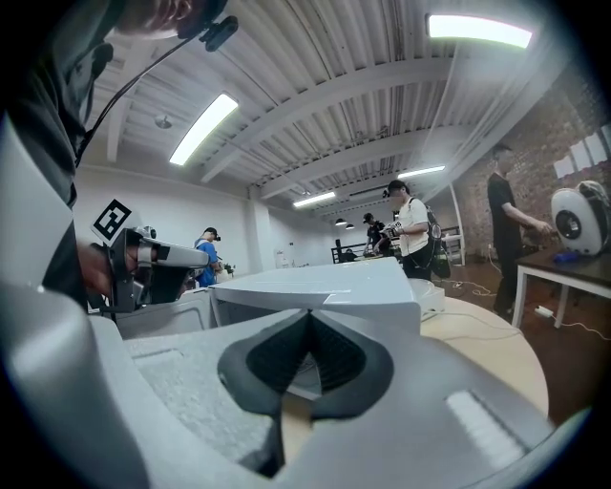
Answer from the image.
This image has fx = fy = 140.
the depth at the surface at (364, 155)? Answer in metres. 2.50m or so.
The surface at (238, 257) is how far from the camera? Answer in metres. Close to 3.02m.
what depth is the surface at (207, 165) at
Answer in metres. I'd say 2.13m.
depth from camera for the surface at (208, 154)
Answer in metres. About 2.00m.
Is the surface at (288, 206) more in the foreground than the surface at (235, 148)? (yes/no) no
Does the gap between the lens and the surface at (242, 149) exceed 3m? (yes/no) no
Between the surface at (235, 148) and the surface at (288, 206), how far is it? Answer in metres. Roughly 3.09m in a straight line.
